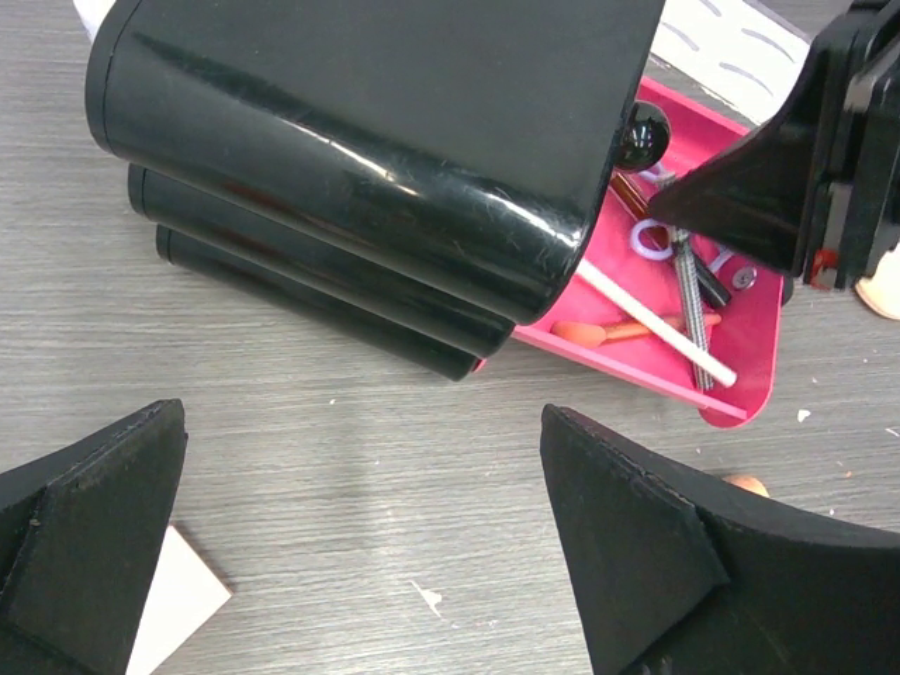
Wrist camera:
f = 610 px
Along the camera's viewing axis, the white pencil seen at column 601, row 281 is 32.5 cm out.
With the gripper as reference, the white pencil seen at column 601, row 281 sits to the right.
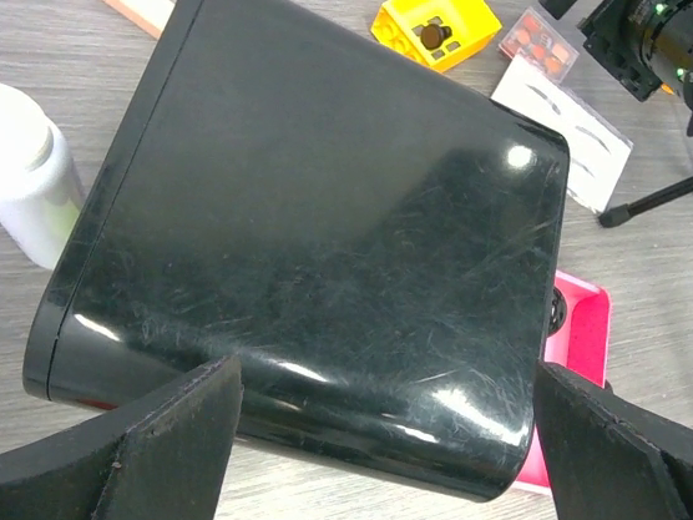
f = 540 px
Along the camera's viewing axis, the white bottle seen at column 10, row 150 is 21.9 cm out.
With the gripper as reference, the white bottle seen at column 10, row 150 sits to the left.
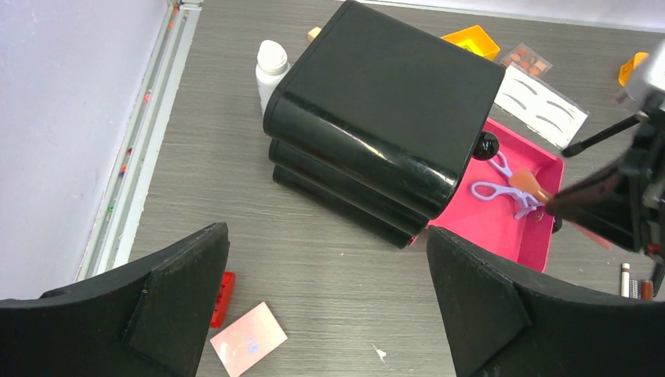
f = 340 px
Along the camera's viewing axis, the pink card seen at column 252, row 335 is 38.9 cm out.
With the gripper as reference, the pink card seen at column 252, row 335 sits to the left.
